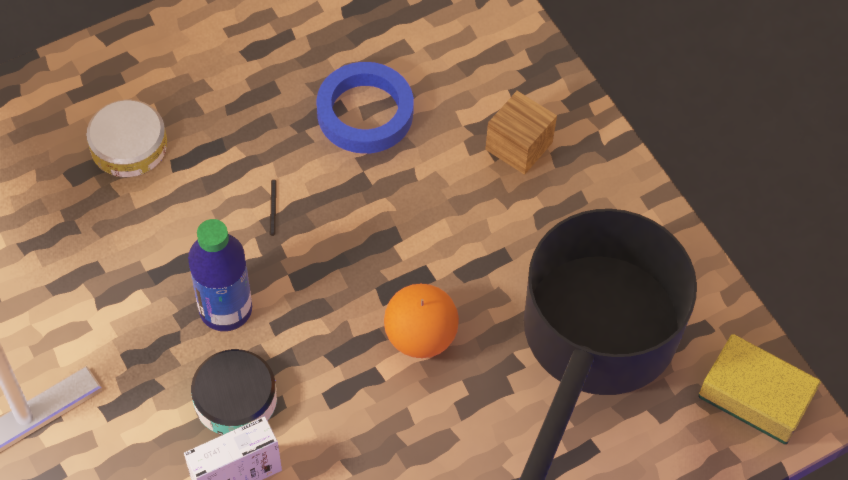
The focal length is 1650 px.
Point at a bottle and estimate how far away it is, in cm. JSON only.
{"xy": [220, 277], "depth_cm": 163.2}
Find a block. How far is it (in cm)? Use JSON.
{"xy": [520, 132], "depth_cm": 179.8}
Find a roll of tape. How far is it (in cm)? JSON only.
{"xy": [365, 136], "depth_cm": 182.7}
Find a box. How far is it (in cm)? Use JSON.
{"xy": [237, 455], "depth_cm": 158.0}
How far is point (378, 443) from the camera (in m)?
1.670
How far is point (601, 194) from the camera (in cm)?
182.4
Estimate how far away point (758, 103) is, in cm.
277.8
